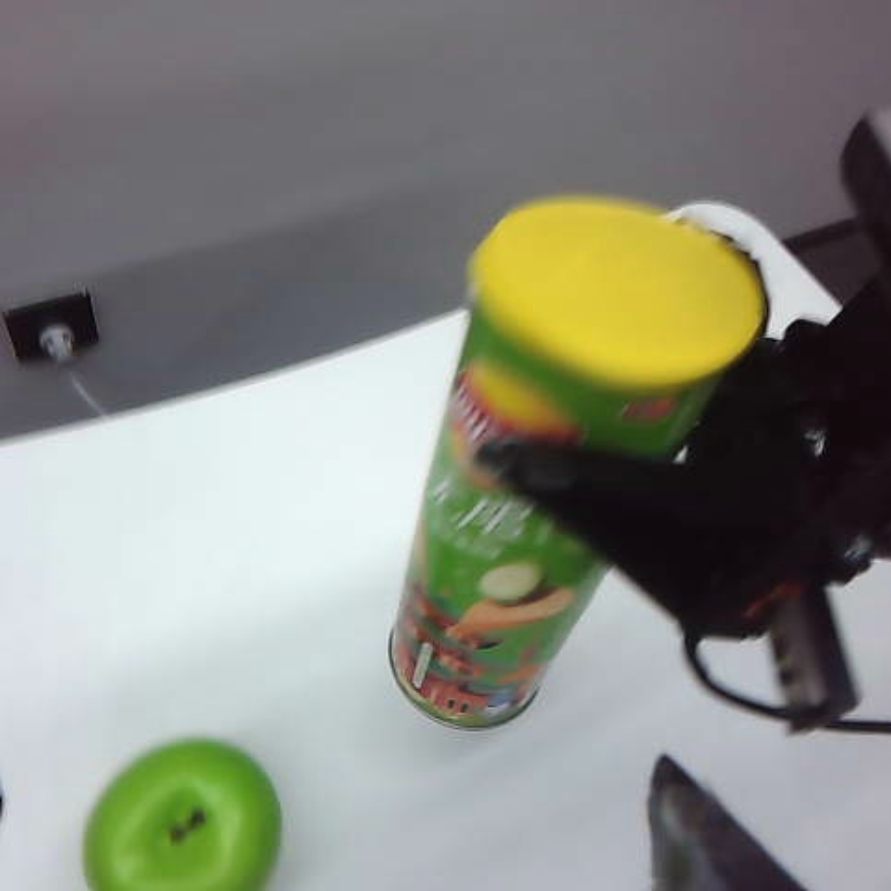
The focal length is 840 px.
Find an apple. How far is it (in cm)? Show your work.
Pixel: (184, 841)
Edges: (91, 814), (279, 814)
Size in the image = 279 - 91 = 188 px
Real size: about 7.5 cm
Depth = focal length * real size / size in the image = 840 * 7.5 / 188 = 33.5 cm
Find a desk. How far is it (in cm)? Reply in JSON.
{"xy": [71, 594], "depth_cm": 44.5}
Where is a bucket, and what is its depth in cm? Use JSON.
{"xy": [524, 559], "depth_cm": 26.0}
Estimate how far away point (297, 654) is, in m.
0.45
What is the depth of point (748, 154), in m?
1.29
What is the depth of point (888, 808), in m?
0.45
